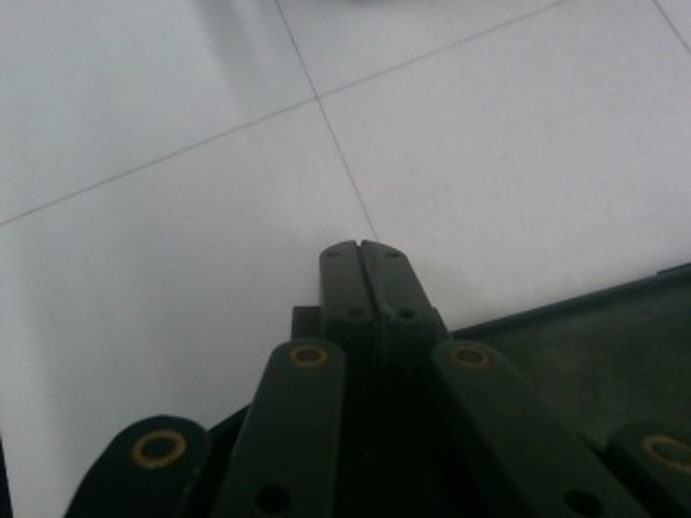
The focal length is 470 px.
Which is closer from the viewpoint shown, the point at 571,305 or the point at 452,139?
the point at 571,305

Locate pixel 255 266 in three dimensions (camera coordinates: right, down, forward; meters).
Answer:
(-0.023, 0.002, 0.119)

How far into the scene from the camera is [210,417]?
111mm

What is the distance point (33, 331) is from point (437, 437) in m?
0.11

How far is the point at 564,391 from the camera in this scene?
0.281 feet

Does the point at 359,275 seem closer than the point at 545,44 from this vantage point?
Yes

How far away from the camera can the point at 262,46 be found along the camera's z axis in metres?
0.13

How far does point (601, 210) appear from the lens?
0.12m

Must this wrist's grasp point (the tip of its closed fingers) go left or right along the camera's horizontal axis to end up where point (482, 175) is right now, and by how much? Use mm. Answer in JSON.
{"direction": "right", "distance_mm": 33}

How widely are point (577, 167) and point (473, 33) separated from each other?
0.05 meters

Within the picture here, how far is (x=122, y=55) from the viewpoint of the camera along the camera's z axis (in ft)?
0.45

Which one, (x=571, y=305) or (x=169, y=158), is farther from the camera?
(x=169, y=158)

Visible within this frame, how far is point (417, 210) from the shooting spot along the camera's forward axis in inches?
4.71

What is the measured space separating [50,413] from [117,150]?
7.3cm

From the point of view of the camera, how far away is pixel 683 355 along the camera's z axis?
98 mm

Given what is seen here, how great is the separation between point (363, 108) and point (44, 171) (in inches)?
3.66

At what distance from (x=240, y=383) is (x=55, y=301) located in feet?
0.18

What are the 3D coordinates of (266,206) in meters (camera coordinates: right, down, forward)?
(-0.021, -0.014, 0.122)

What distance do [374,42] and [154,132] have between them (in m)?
0.07

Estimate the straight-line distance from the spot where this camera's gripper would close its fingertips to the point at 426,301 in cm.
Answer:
3.5

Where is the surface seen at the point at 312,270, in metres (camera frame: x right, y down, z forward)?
(-0.009, 0.003, 0.118)

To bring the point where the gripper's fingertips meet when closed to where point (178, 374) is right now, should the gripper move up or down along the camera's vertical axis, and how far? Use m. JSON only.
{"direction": "down", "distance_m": 0.022}

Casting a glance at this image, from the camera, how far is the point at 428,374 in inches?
2.76

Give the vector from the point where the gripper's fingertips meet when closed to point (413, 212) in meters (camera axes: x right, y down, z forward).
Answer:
(0.015, -0.018, 0.007)

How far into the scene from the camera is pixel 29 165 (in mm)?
130
